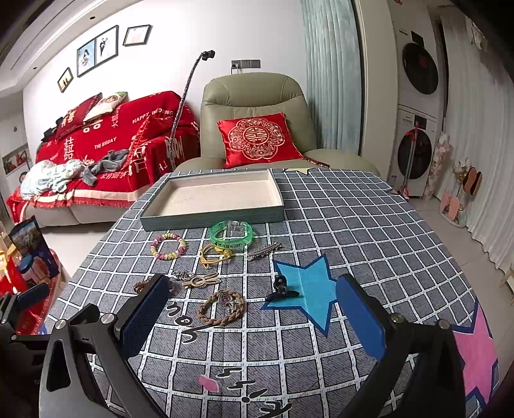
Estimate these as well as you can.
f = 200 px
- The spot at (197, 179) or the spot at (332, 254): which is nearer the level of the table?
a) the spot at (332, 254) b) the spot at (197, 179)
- a)
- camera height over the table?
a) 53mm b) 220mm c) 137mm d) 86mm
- b)
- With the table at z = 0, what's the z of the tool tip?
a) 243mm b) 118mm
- b)
